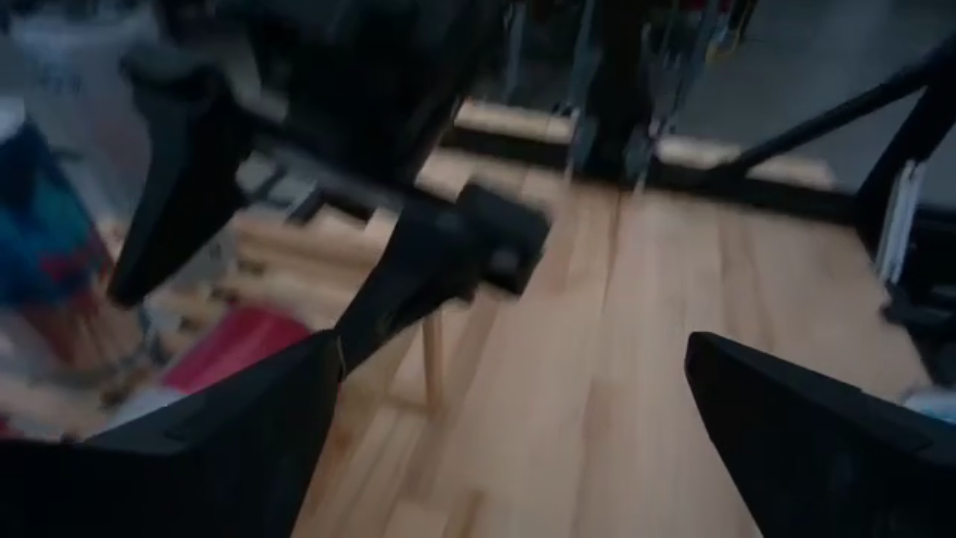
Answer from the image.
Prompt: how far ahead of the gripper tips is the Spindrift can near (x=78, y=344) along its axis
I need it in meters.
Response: 0.101

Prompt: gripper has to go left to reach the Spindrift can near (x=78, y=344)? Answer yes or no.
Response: Yes

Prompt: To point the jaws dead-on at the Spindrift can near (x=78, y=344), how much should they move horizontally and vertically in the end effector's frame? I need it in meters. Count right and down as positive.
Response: [-0.198, 0.052]

